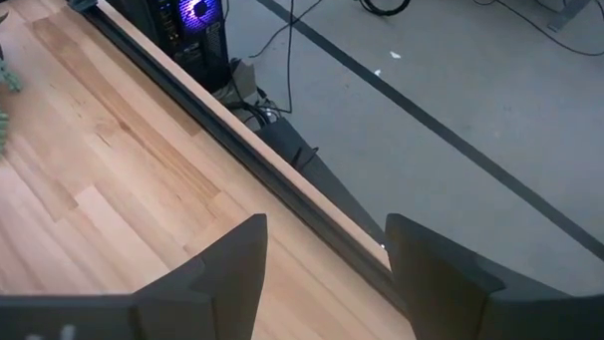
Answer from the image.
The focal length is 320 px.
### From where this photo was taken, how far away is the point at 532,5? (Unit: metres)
2.038 metres

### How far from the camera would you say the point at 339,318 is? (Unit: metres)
0.321 metres

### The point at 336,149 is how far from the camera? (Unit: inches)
55.6 inches

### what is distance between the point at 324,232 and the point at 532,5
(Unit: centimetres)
249.0 centimetres

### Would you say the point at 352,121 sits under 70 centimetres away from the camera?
No

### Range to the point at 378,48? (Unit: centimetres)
170.9 centimetres

